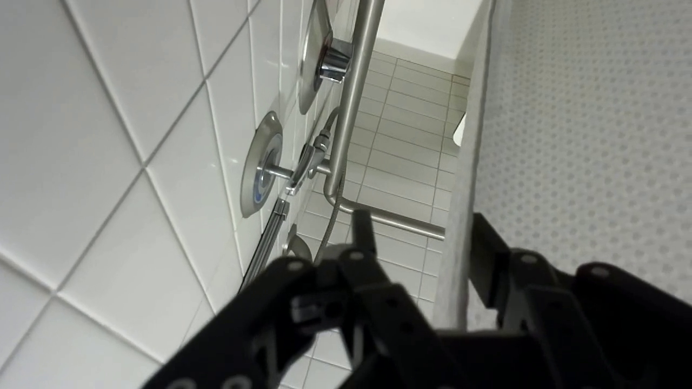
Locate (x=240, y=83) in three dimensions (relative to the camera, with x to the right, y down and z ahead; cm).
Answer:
(-9.1, -9.6, 34.1)

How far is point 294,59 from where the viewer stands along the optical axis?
0.52 meters

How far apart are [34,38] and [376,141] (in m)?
1.25

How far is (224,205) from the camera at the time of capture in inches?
15.94

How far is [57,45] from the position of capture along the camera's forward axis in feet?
0.48

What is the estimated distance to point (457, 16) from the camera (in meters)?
1.48

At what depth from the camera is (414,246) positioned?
125.1cm

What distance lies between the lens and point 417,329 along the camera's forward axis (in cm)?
8.6

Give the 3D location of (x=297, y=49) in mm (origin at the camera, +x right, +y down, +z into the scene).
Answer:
(-63, -187, 512)

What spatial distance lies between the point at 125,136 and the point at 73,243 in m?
0.06

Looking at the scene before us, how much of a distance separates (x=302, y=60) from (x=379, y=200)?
761mm

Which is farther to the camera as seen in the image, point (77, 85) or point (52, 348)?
point (52, 348)

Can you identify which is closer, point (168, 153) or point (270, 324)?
point (270, 324)

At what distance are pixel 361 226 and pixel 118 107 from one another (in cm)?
13.3

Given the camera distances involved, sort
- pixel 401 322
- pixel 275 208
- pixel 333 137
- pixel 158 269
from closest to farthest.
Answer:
pixel 401 322, pixel 158 269, pixel 275 208, pixel 333 137

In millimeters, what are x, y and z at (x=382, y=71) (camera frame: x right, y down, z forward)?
(140, -479, 1544)

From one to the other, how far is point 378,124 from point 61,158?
126.9cm

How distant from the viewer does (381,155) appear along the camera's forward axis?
1.33 m

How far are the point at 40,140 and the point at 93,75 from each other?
1.38 inches

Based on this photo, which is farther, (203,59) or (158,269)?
(158,269)

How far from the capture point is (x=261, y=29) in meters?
0.35

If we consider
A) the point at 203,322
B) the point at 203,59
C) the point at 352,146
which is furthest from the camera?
the point at 352,146

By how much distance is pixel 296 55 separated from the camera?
51.5 centimetres
